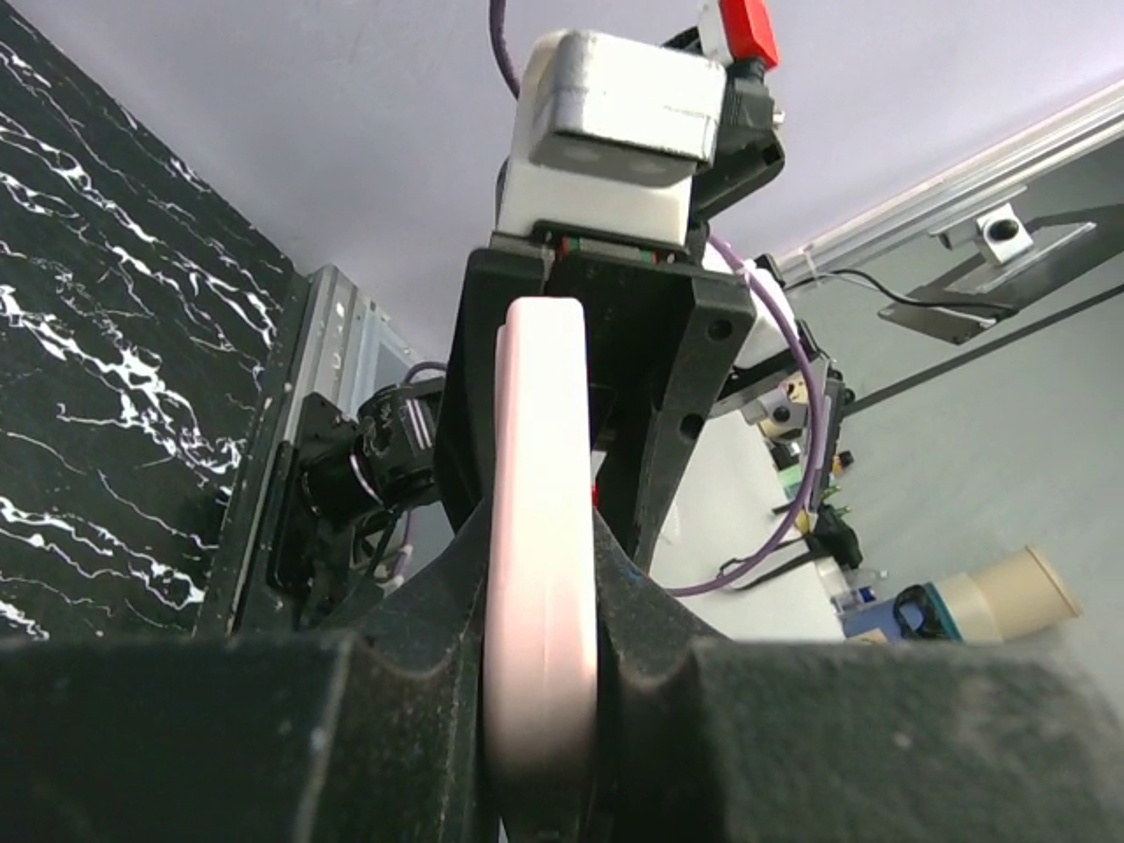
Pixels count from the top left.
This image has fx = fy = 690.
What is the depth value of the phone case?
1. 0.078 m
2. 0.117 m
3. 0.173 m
1
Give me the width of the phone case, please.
0.012 m
